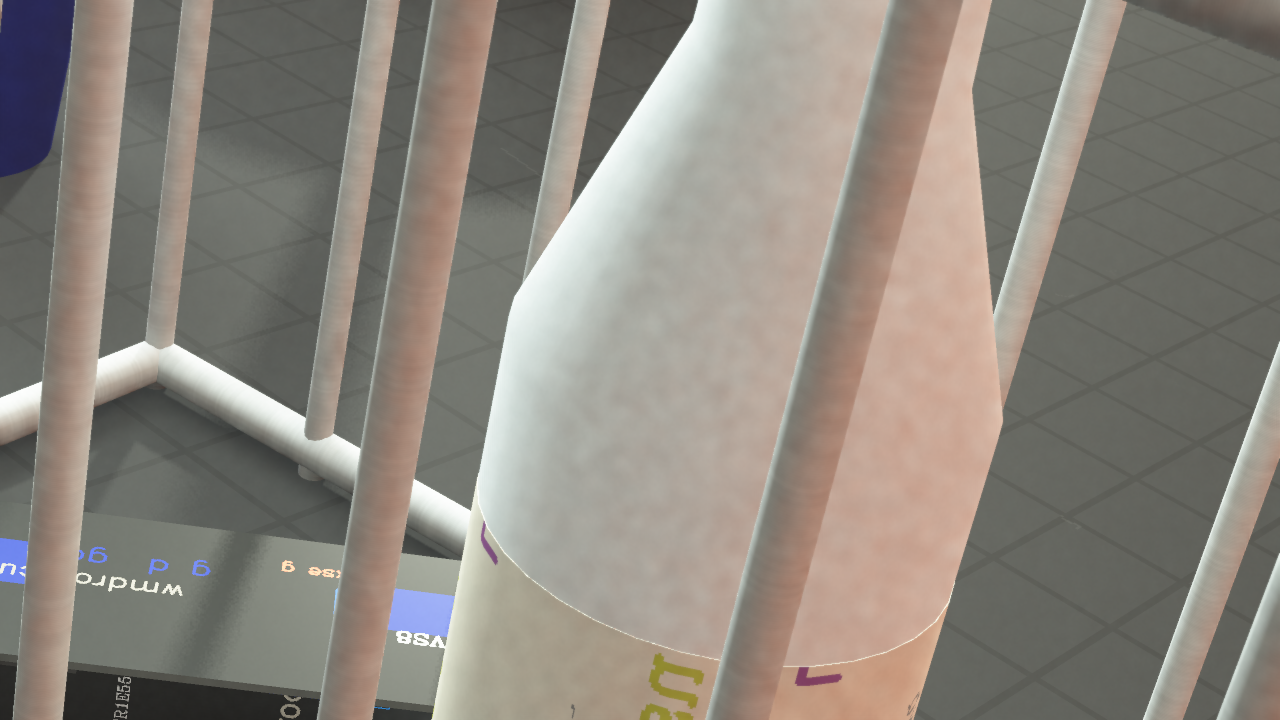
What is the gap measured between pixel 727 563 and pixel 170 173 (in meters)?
0.27

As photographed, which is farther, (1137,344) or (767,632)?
(1137,344)

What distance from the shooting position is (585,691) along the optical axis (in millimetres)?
277

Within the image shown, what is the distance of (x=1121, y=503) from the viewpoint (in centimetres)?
56.2

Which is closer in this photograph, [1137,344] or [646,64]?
[1137,344]

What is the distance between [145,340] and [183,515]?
0.05m

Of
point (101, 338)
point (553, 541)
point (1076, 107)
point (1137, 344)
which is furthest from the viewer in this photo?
point (1137, 344)

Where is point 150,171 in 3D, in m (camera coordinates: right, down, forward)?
(-0.126, -0.048, 0.617)

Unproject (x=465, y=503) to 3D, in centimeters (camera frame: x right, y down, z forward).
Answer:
(-3.7, 3.0, 50.6)

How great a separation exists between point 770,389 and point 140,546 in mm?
177

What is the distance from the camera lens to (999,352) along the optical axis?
39.8 centimetres

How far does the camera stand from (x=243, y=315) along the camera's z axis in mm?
559

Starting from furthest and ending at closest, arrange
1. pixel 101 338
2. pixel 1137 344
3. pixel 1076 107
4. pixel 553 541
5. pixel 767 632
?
pixel 1137 344 → pixel 101 338 → pixel 1076 107 → pixel 553 541 → pixel 767 632

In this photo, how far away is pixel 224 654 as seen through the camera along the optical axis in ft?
1.25

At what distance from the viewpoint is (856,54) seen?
0.25 metres

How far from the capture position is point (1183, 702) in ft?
1.31

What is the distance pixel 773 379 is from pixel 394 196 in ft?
1.26

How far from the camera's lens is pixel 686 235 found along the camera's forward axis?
0.851 feet

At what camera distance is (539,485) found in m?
0.27

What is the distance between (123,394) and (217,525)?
0.156 feet

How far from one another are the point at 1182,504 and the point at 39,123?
0.29m

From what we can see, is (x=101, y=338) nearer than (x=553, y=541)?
No

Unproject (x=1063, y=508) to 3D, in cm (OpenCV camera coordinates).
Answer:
(9.8, 3.4, 55.4)
